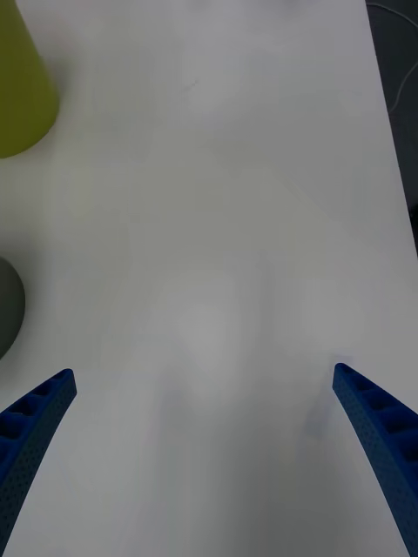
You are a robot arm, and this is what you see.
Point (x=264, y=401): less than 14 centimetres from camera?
No.
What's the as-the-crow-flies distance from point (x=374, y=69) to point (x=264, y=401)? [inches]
It comes to 17.4 inches.
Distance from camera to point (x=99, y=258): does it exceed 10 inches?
Yes.
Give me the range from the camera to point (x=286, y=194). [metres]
It's roughly 0.396 metres from the lens.
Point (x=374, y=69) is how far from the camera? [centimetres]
44.4 centimetres, roughly.
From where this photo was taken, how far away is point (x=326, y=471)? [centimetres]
The camera is 31.1 centimetres from point (x=326, y=471).
